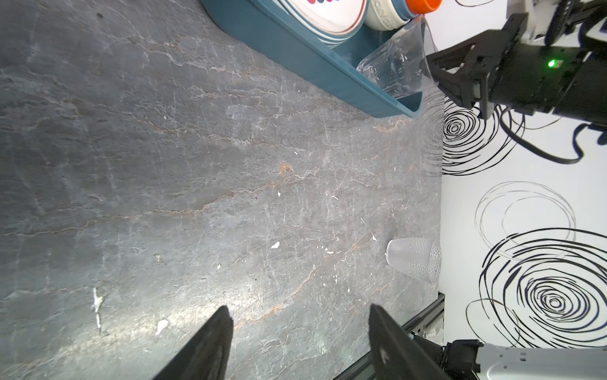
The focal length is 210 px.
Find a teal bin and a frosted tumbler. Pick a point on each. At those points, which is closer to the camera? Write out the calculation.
Teal bin: at (256, 21), depth ≈ 16.3 cm
Frosted tumbler: at (412, 254), depth ≈ 38.0 cm
Comparison: 16.3 < 38.0
Closer: teal bin
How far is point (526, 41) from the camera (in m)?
0.229
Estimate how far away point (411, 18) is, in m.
0.307
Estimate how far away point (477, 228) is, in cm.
64.3
